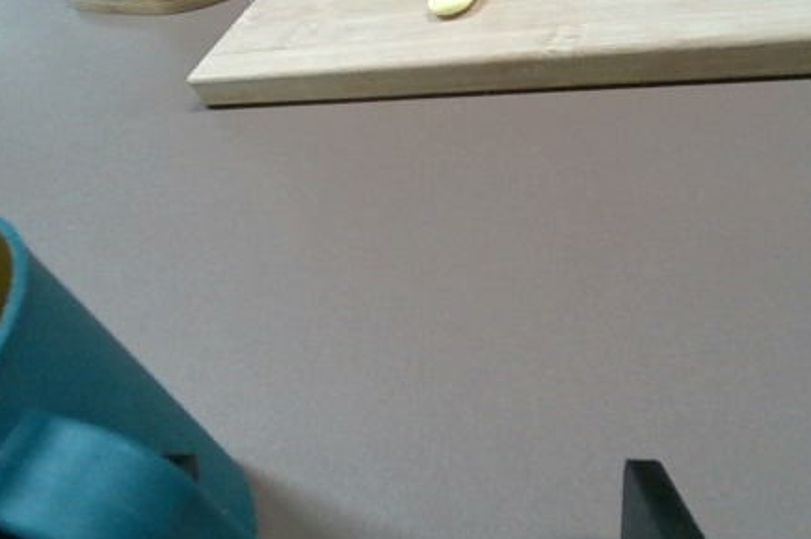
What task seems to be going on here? The exact task isn't clear, but the gripper seems to be working among kitchen items on a grey surface.
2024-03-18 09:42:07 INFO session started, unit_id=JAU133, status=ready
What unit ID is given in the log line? The unit ID is JAU133.
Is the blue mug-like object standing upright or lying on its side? It appears to be standing upright.
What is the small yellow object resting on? A light wooden board
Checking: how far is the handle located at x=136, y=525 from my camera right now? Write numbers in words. One hundred ten millimetres
